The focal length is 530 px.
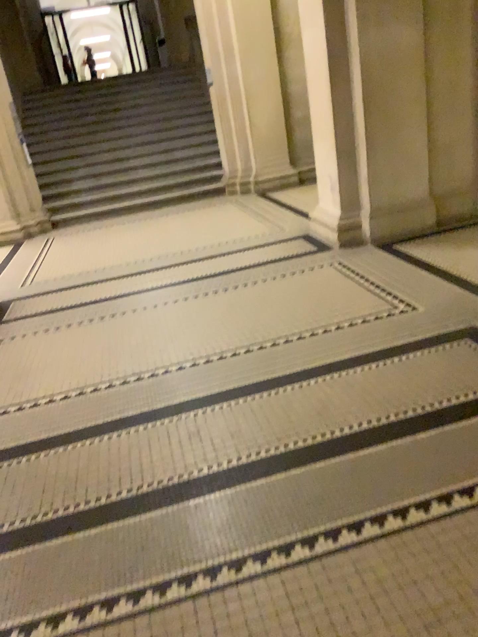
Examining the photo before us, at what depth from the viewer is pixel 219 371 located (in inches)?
115

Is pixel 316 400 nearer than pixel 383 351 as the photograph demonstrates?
Yes

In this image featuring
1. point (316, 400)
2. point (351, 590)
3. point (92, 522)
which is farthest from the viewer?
point (316, 400)

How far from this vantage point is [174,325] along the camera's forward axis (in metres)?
3.66

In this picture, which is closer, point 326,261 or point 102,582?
point 102,582

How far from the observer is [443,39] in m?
4.23

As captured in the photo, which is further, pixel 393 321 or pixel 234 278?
pixel 234 278

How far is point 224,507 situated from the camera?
6.28ft

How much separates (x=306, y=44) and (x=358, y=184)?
3.89 feet

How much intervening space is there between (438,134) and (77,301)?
338 cm

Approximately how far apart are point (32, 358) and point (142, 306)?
96 cm

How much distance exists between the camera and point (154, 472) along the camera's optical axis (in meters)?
2.17

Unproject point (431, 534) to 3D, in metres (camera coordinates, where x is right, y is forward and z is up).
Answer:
(0.60, 1.65, -0.70)

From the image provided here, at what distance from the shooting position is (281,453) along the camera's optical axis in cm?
216

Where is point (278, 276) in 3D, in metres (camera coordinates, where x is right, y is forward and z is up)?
(0.33, 4.33, 0.29)

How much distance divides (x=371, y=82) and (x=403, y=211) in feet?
3.57

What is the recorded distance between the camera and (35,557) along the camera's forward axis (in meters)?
1.82

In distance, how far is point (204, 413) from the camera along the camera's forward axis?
2541 mm

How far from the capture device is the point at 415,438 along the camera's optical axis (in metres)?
2.11

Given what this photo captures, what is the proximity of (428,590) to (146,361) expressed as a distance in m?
2.09

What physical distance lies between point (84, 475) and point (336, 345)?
4.95 feet

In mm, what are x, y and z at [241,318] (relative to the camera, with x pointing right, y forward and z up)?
(25, 3586, -47)

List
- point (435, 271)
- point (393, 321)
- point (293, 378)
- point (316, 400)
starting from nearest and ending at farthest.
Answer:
1. point (316, 400)
2. point (293, 378)
3. point (393, 321)
4. point (435, 271)
